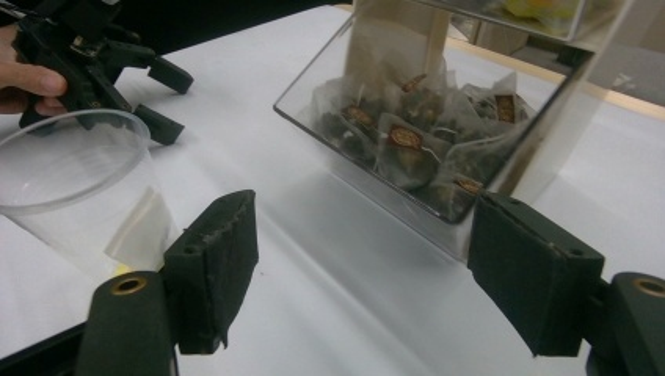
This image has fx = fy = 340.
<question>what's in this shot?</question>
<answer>A wrist-view of dark gripper jaws over a white table, with a clear plastic cup on the left, a clear bin of tea bags at upper right, and a hand by another dark gripper at upper left.</answer>
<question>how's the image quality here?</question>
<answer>It's a bit soft and grainy, with dull indoor lighting.</answer>
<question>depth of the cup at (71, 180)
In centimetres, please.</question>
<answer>17.1</answer>
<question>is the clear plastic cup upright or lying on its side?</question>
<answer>Upright, slightly tilted in view</answer>
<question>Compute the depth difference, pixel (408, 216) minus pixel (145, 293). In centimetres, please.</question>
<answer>14.8</answer>
